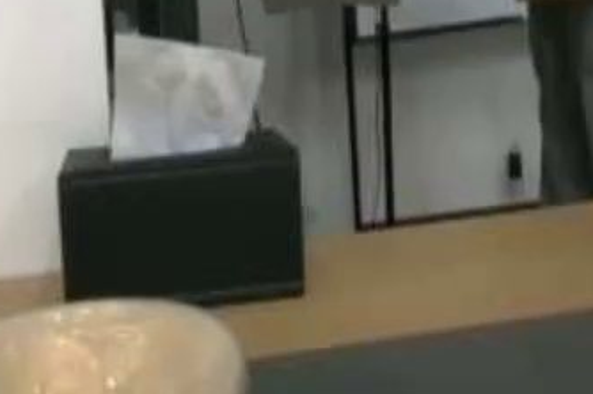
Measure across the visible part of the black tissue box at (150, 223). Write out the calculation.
Physical size: about 19.7 cm
Edges: (62, 230), (303, 213)
Size in the image = sqrt((303 - 62)^2 + (230 - 213)^2) = 242 px
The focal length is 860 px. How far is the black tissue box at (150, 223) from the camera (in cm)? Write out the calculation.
Depth = focal length * physical size / size in the image = 860 * 19.7 / 242 = 70.0 cm
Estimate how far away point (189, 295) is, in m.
0.706
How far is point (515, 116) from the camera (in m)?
3.086
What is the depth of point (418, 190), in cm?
309.0
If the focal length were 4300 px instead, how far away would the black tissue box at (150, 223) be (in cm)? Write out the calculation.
Depth = focal length * physical size / size in the image = 4300 * 19.7 / 242 = 350.0 cm
